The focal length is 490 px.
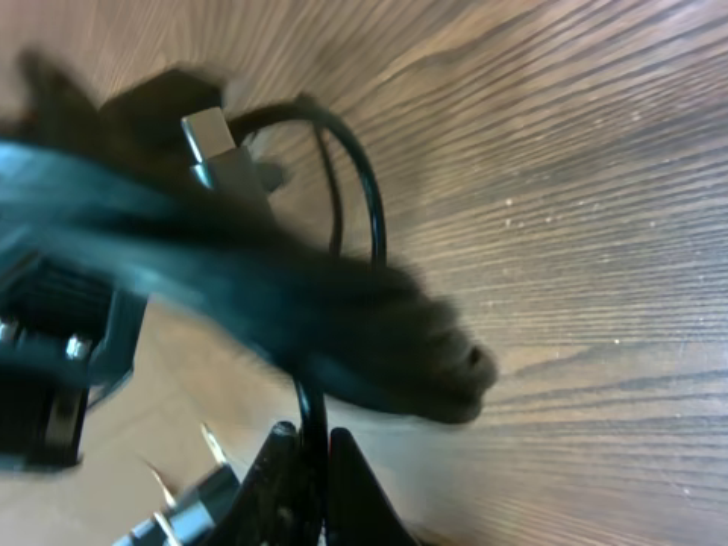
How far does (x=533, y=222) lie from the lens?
9.25 inches

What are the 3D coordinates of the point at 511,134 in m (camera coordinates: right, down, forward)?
(0.065, -0.061, 0.222)

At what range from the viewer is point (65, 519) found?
2.278 feet

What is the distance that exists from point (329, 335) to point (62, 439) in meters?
0.140

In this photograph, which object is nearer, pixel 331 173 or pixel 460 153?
pixel 460 153

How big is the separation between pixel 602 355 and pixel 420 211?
11.6cm

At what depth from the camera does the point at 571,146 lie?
20.7 cm

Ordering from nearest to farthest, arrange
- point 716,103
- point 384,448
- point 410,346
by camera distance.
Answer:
point 410,346 → point 716,103 → point 384,448

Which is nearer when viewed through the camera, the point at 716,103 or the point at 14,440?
the point at 14,440

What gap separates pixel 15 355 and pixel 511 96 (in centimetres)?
20.7

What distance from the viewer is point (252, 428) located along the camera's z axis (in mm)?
658

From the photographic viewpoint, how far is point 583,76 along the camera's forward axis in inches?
7.56

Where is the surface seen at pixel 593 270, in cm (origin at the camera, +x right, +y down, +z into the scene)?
(10.1, -0.1, 22.6)

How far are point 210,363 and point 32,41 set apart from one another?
46.7 cm

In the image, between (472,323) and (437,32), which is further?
(472,323)

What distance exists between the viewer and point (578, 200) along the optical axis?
0.708 ft

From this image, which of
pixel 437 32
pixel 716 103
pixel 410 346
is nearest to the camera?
pixel 410 346

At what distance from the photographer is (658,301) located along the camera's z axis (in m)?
0.213

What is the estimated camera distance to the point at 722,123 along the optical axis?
0.563 ft

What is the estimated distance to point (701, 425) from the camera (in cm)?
22.6

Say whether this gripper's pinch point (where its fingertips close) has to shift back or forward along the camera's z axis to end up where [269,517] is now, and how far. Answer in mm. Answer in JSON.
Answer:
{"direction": "back", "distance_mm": 36}

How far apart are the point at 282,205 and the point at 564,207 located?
0.684ft

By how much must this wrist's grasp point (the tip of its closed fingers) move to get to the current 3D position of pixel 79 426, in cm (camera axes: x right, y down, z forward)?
(-8.9, 1.8, 6.6)

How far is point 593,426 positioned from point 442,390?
23.2 cm

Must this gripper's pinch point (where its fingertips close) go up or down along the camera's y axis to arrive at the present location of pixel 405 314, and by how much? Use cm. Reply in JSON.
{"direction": "up", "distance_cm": 2.9}

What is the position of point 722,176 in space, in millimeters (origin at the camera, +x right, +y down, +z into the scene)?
(123, -33, 178)

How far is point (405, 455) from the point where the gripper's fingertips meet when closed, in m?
0.339
